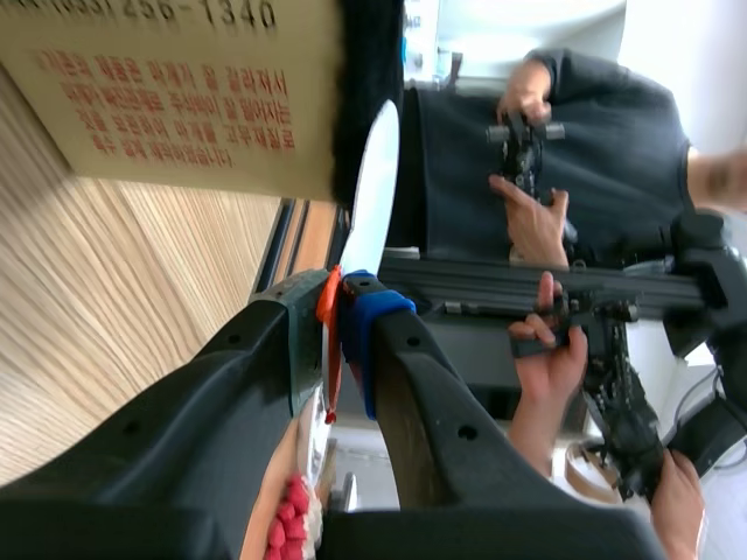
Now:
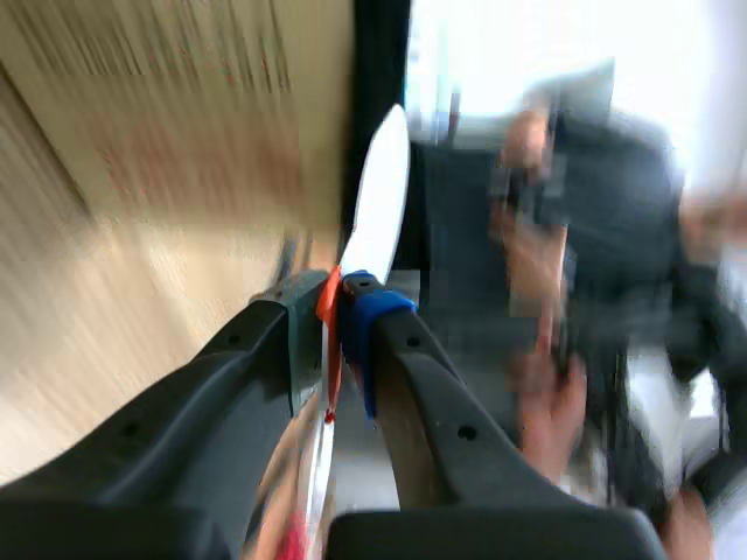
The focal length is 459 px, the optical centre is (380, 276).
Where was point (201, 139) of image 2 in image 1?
[181, 86]
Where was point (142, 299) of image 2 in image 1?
[130, 260]
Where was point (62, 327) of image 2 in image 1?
[46, 287]
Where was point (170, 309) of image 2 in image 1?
[160, 271]
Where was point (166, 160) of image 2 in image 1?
[145, 110]
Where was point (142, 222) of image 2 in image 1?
[127, 180]
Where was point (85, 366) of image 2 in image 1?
[73, 328]
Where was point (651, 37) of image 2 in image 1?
out of view
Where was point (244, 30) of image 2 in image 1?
out of view
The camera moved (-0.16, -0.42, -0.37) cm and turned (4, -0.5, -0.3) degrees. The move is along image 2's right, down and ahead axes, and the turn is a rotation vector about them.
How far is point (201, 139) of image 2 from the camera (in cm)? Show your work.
Match in image 1: (181, 86)
Lens distortion: small
With the camera's turn undone = (181, 86) rotated by (-4, 0.5, 0.3) degrees = (192, 122)
Parallax in y = 122 - 139 = -17 px
Pixels from centre = 122 - 276 = -154 px
Depth = (focal length * move down - pixels from centre * move ahead) / parallax = (459 * (-0.42) - (-154) * (-0.37)) / (-17) = (-192.78 - 56.98) / (-17) = -249.76 / (-17) = 14.7 cm
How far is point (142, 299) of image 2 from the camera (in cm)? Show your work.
Match in image 1: (130, 260)
Lens distortion: small
With the camera's turn undone = (130, 260) rotated by (-4, 0.5, 0.3) degrees = (135, 291)
Parallax in y = 291 - 299 = -8 px, too small to triangulate
Depth by eye ~ 21.5 cm
